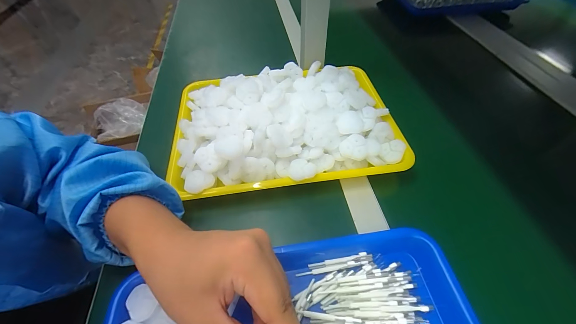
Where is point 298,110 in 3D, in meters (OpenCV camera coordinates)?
(0.015, -0.073, 0.354)

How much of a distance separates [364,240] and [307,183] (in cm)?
10.0

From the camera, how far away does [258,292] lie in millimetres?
164

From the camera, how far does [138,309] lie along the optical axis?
23.1 centimetres

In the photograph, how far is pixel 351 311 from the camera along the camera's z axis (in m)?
0.23

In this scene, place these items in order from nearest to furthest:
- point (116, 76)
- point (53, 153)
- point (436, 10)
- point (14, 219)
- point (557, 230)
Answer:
point (14, 219) < point (53, 153) < point (436, 10) < point (557, 230) < point (116, 76)

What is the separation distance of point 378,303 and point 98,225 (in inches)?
10.97

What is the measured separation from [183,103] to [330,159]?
0.852 feet

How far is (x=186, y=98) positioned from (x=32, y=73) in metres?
1.77

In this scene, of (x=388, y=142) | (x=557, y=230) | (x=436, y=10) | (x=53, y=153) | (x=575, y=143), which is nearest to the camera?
(x=53, y=153)

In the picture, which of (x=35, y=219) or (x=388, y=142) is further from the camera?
(x=388, y=142)

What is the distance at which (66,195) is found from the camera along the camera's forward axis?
230 millimetres

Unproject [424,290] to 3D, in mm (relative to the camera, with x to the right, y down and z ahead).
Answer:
(138, 130, 253)

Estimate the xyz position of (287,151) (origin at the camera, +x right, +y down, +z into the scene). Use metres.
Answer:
(-0.001, -0.014, 0.328)

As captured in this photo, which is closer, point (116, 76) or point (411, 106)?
point (411, 106)

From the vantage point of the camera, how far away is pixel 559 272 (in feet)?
3.06

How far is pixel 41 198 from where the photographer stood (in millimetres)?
252

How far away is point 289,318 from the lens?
16.4 centimetres

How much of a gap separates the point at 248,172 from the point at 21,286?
0.22 meters

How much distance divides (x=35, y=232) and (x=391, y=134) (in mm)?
431

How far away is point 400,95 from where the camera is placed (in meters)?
1.23

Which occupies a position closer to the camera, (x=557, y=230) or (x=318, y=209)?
(x=318, y=209)

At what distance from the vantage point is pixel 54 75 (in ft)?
4.91
